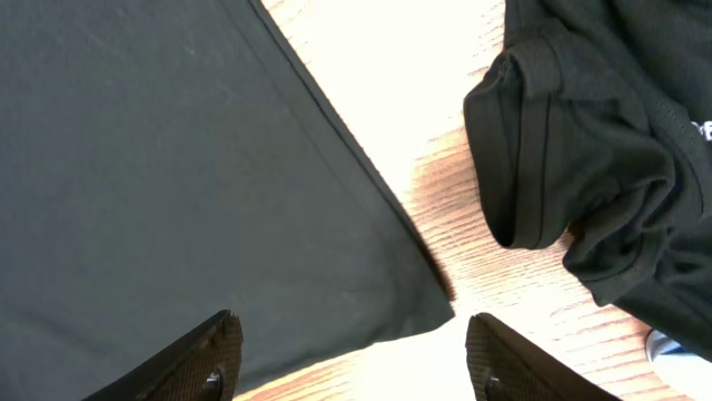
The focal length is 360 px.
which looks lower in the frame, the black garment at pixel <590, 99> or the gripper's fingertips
the gripper's fingertips

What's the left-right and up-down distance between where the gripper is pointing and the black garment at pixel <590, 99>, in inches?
right 4.4 inches / up 1.7 inches

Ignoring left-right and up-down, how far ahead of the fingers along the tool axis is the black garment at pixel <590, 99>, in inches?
4.1 inches

